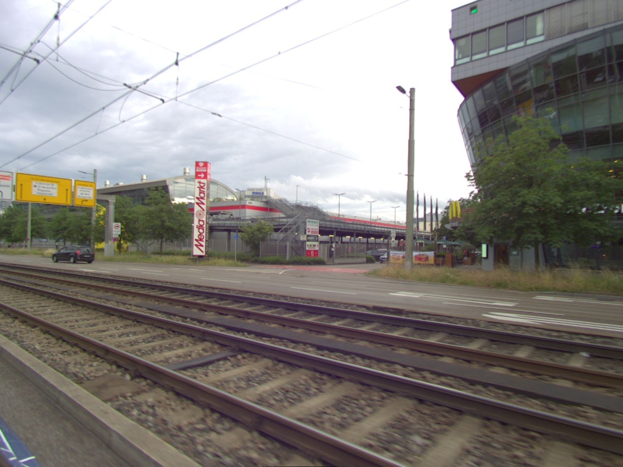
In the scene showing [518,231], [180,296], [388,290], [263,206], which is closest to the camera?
[180,296]

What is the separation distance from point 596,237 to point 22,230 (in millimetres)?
83180

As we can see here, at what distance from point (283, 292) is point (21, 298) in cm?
752

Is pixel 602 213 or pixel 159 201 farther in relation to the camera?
pixel 159 201

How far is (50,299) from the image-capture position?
10528mm

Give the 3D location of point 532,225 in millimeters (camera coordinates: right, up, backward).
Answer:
(10939, 355, -19476)

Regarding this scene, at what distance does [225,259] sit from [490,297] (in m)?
35.0

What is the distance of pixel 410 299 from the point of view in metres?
12.0

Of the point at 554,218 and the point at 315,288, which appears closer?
the point at 315,288

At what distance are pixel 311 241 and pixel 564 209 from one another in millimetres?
27151

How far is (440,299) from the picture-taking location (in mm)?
12180

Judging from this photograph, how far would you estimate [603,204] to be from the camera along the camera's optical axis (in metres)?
16.8

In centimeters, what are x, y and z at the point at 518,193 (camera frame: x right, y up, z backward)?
(953, 178, -1812)

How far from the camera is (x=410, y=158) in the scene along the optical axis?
24024mm

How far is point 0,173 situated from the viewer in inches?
1432

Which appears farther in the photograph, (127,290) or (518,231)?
(518,231)

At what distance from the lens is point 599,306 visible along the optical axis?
11323mm

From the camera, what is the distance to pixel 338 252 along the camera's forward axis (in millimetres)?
45136

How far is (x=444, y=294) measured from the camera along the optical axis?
14.3m

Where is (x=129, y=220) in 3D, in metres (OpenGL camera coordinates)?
(-22.52, 1.49, -47.47)

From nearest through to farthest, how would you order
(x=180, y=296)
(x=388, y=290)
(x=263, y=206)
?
(x=180, y=296), (x=388, y=290), (x=263, y=206)

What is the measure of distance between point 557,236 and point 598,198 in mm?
2213

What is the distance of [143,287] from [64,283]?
359cm
